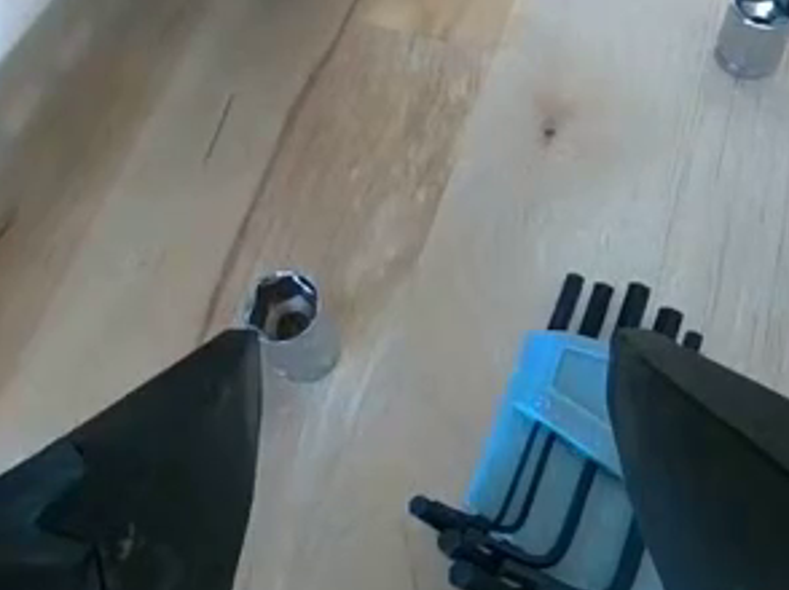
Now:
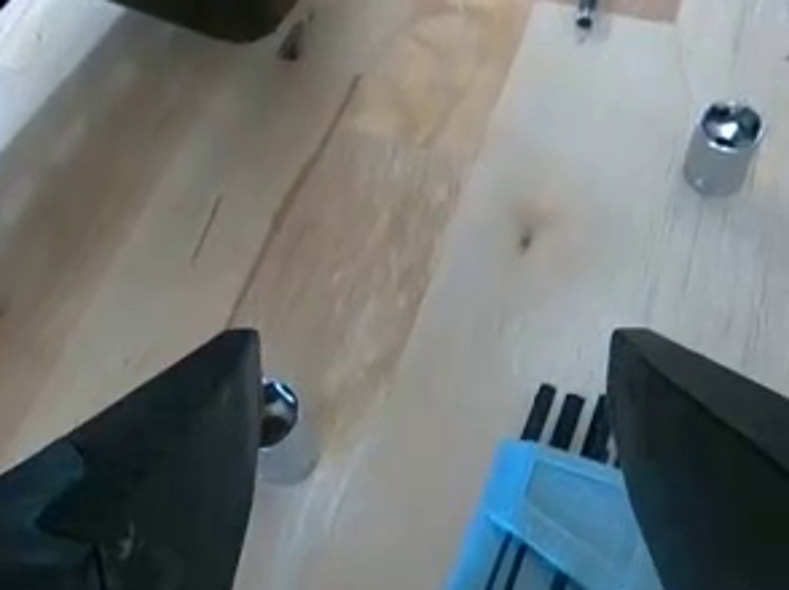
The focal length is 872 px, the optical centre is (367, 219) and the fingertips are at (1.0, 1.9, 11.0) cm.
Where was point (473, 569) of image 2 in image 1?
[501, 458]
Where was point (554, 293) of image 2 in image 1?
[580, 184]
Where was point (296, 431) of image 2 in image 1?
[314, 328]
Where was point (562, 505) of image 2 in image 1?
[593, 393]
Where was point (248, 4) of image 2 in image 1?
out of view
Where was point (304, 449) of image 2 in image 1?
[324, 346]
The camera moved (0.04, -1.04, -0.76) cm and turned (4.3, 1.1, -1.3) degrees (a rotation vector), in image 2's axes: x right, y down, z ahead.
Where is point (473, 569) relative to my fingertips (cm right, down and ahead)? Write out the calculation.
In image 1: (501, 458)
Lens distortion: small
Without the rotation = (501, 458) rotated by (-4.3, -1.1, 1.3) degrees = (481, 532)
Disparity in y = 532 − 569 = -37 px
Pixels from centre = 532 − 219 = 313 px
Depth = (focal length × move down − pixels from centre × move ahead) / disparity = (872 × (-1.04) − 313 × (-0.76)) / (-37) = (-906.88 − (-237.88)) / (-37) = -669 / (-37) = 18.1 cm
Right of the camera = (x − centre x) × depth / focal length = (473 − 367) × 18.1 / 872 = 2.2 cm
Down from the camera = (y − centre y) × depth / focal length = (569 − 219) × 18.1 / 872 = 7.3 cm
Offset = (right, down, depth) − fingertips = (2.2, 7.3, 18.1) − (1.0, 1.9, 11.0) = (1.2, 5.4, 7.1) cm
If I closed now, would that point be between the fingertips? no
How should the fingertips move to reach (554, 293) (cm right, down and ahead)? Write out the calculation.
In image 1: (580, 184)
Lens distortion: small
Without the rotation = (580, 184) rotated by (-4.3, -1.1, 1.3) degrees = (562, 254)
Disparity in y = 254 − 293 = -39 px
Pixels from centre = 254 − 219 = 35 px
Depth = (focal length × move down − pixels from centre × move ahead) / disparity = (872 × (-1.04) − 35 × (-0.76)) / (-39) = (-906.88 − (-26.6)) / (-39) = -880.28 / (-39) = 22.6 cm
Right of the camera = (x − centre x) × depth / focal length = (554 − 367) × 22.6 / 872 = 4.8 cm
Down from the camera = (y − centre y) × depth / focal length = (293 − 219) × 22.6 / 872 = 1.9 cm
Offset = (right, down, depth) − fingertips = (4.8, 1.9, 22.6) − (1.0, 1.9, 11.0) = (3.8, 0.0, 11.6) cm
If I closed now, would that point be between the fingertips? no
